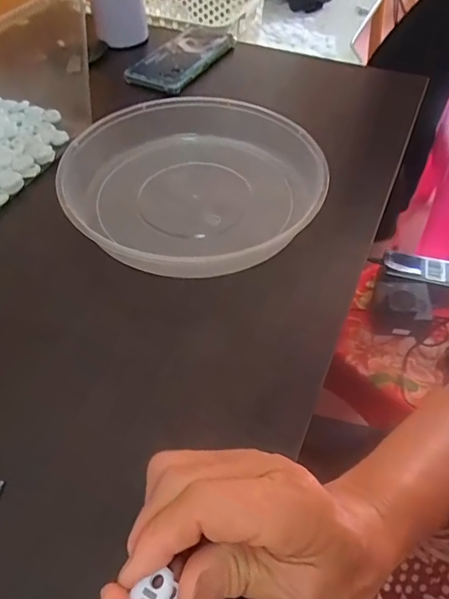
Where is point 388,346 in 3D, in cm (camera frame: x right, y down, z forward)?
(25.0, 7.1, 72.6)

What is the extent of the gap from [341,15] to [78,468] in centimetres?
105.3

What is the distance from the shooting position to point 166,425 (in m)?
0.335

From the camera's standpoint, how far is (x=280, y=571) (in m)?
0.192

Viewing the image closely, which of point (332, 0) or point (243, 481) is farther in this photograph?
point (332, 0)

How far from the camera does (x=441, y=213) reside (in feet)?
3.815

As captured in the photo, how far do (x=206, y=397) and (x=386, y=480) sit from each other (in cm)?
13.3

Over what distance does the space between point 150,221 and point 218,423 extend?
0.193 metres

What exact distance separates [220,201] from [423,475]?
0.962 feet

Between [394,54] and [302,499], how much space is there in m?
1.147

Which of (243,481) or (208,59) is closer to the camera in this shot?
(243,481)

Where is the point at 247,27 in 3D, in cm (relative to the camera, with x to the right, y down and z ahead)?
(4.3, -50.5, 88.5)

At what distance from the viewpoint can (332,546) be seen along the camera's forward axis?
19.1cm

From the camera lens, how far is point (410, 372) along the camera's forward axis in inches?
27.41

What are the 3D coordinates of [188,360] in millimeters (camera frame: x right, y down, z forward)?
(-26, 44, 347)

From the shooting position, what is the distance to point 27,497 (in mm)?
288

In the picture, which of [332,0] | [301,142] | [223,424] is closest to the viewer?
[223,424]

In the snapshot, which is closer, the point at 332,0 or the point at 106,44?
the point at 106,44

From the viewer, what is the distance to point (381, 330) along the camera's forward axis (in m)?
0.734

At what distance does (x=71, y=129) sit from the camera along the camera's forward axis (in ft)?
1.812

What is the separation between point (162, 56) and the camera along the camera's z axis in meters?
0.628

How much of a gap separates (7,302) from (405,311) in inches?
21.34

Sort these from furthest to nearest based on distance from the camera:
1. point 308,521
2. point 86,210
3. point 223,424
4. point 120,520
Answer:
point 86,210
point 223,424
point 120,520
point 308,521
